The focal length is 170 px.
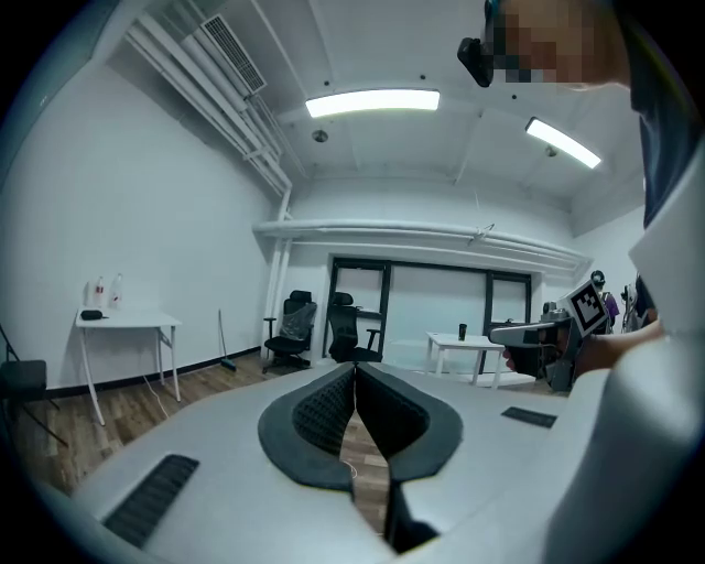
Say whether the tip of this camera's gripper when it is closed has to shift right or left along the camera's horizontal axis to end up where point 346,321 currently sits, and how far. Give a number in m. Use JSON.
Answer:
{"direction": "left", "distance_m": 0.109}

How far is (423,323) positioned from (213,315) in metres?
3.097

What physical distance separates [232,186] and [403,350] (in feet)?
11.763

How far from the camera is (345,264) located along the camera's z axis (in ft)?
9.388

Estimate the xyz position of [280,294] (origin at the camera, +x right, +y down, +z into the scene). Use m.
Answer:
(-1.160, 0.208, 2.506)

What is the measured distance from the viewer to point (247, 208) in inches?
86.30

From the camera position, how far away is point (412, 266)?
8.899 ft

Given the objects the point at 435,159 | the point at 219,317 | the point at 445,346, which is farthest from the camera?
the point at 435,159

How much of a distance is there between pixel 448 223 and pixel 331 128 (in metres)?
2.230

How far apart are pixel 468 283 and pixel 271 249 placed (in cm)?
356.8

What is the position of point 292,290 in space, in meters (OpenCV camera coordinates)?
(-1.026, 0.147, 2.695)

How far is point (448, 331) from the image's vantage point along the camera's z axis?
2461 mm

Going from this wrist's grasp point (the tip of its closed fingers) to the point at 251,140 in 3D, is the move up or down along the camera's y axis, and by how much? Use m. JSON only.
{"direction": "up", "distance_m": 1.737}

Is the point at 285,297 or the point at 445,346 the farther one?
the point at 285,297

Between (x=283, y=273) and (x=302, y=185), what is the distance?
5.523ft

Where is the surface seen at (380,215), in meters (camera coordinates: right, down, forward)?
(0.411, -1.015, 2.432)

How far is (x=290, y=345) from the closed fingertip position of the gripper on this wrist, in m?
2.251

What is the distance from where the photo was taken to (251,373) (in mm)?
1847

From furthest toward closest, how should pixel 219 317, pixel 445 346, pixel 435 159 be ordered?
1. pixel 435 159
2. pixel 219 317
3. pixel 445 346

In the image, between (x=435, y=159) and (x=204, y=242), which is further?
(x=435, y=159)

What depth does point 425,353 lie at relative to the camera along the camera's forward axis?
248.1 cm

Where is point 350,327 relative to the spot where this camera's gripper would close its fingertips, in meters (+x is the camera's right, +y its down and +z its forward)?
(-0.049, 0.600, 2.192)

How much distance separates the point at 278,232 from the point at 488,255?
10.976ft

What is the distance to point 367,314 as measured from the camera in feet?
8.901

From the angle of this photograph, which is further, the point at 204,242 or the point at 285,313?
the point at 285,313

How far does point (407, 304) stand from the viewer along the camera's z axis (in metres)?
2.649

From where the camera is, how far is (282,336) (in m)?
2.349
